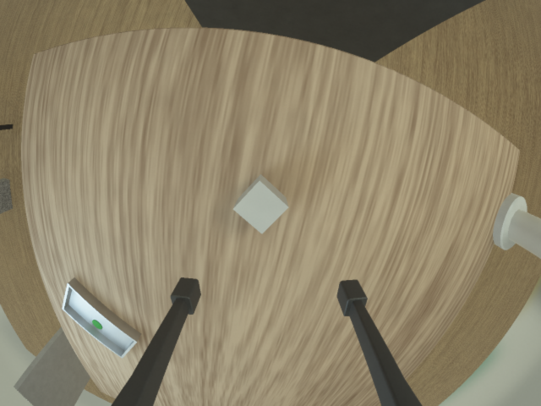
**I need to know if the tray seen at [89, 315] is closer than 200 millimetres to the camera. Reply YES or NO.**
NO

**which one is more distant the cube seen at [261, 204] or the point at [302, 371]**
the point at [302, 371]

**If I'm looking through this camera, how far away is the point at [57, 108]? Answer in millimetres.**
about 175 millimetres

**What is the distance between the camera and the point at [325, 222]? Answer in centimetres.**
about 21.8 centimetres

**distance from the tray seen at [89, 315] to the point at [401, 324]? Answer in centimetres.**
about 49.7 centimetres

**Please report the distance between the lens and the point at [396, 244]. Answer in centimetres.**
about 22.7 centimetres

